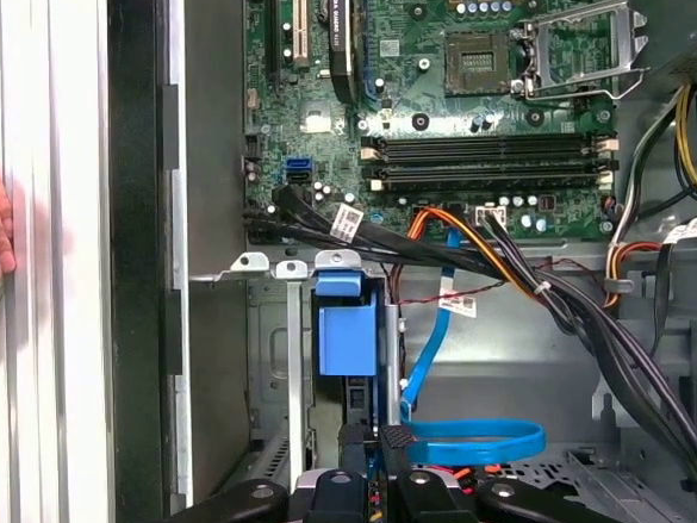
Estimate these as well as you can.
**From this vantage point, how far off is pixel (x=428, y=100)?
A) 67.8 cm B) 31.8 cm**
B

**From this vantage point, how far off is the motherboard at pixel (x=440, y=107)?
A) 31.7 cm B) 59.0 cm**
A

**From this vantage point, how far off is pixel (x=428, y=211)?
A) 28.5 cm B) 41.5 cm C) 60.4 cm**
A

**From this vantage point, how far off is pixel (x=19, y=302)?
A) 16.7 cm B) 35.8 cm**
B

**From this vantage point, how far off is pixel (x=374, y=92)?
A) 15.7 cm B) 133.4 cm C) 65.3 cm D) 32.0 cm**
D

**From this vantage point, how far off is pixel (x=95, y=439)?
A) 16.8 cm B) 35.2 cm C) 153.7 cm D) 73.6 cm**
B

